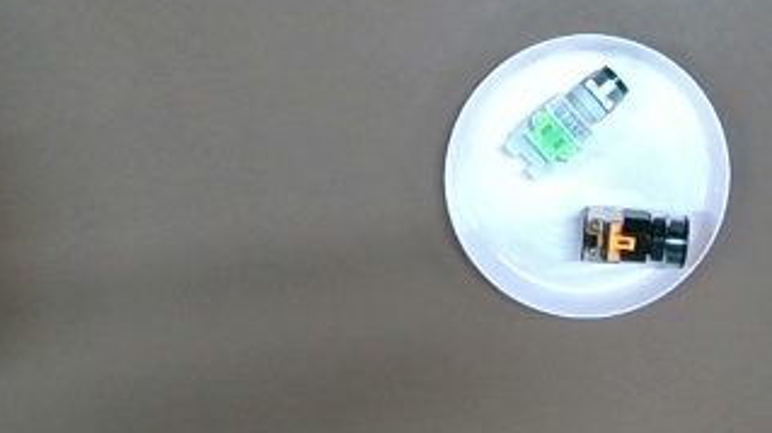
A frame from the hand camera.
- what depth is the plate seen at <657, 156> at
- Around 61.7 centimetres.
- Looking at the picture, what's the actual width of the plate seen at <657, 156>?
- I'd say 18.5 centimetres.
